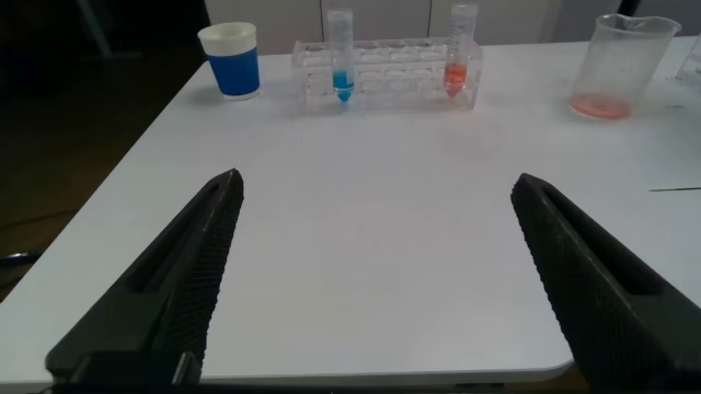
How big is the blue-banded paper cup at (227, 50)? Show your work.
Actual span ≈ 10.5 cm
Endpoints: (226, 23), (231, 99)
Span in the image = √((231 − 226)² + (99 − 23)²) = 76 px
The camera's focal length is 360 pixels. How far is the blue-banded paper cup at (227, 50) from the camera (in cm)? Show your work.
Distance from the camera = focal length × actual span / span in the image = 360 × 10.5 / 76 = 49.7 cm
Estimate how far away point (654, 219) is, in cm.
30.4
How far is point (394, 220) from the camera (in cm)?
31.5
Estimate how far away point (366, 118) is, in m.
0.46
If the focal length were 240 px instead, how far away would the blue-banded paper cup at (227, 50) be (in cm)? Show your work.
Distance from the camera = focal length × actual span / span in the image = 240 × 10.5 / 76 = 33.2 cm
